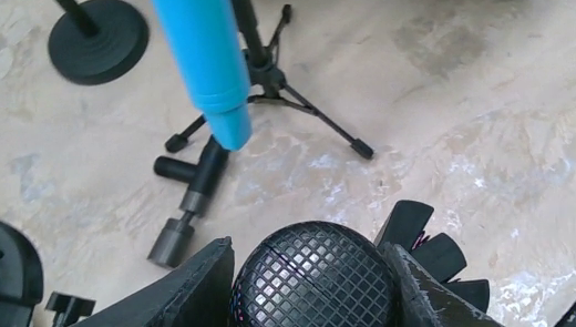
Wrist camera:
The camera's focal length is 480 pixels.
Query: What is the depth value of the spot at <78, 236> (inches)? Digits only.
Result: 18.3
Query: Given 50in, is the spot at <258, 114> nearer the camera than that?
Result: Yes
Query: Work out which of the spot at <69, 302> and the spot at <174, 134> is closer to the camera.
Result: spot at <69, 302>
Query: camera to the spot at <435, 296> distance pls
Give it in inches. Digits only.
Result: 3.8
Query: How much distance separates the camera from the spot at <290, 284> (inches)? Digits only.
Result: 4.0
